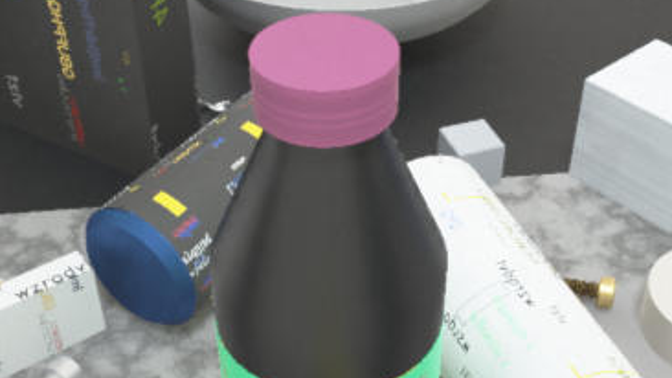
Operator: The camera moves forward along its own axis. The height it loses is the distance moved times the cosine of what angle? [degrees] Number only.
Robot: 52
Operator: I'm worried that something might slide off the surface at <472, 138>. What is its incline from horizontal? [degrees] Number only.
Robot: 0
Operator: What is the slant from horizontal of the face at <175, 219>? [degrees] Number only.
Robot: 29
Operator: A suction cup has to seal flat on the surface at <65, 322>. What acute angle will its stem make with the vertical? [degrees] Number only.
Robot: 90
